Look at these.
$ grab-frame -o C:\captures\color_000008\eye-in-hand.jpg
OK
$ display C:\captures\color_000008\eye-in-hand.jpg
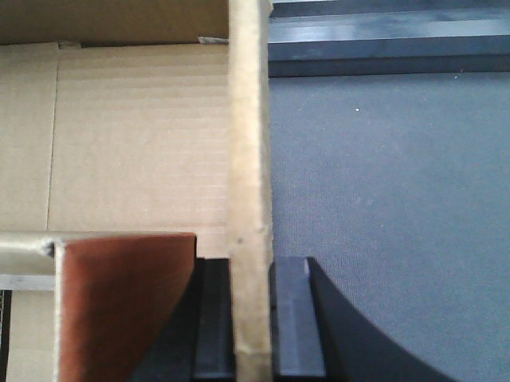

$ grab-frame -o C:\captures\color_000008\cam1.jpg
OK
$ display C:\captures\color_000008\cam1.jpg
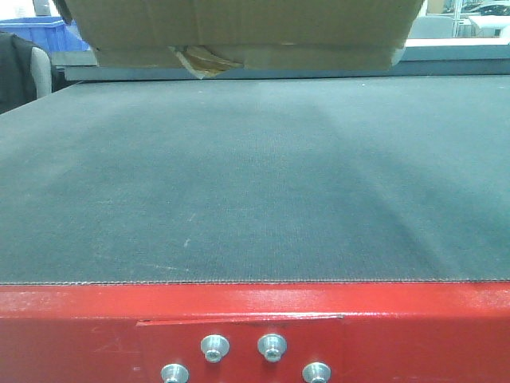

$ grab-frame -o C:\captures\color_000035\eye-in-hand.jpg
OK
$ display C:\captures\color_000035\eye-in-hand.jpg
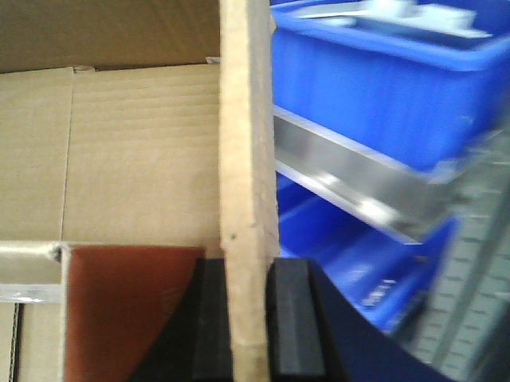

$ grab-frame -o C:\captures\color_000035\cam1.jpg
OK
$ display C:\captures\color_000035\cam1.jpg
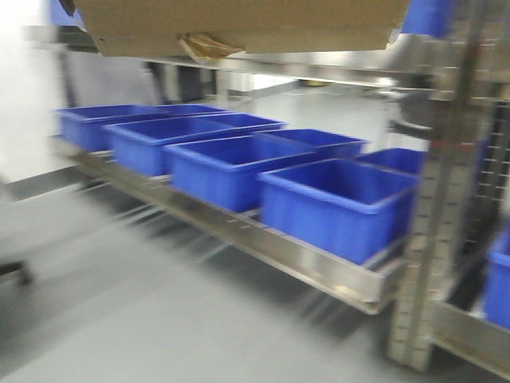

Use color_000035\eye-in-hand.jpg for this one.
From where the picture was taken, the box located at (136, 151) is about 0.269 meters away.
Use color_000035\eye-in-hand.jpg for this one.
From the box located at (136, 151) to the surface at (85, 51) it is 0.074 meters.
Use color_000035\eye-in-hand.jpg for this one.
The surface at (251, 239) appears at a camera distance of 0.082 meters.
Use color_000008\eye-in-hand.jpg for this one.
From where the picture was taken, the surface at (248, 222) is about 0.084 meters away.
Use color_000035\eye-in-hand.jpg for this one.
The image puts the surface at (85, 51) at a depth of 0.265 meters.
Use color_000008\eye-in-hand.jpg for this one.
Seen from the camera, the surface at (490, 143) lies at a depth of 0.612 meters.
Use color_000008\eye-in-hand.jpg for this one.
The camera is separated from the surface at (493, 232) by 0.514 meters.
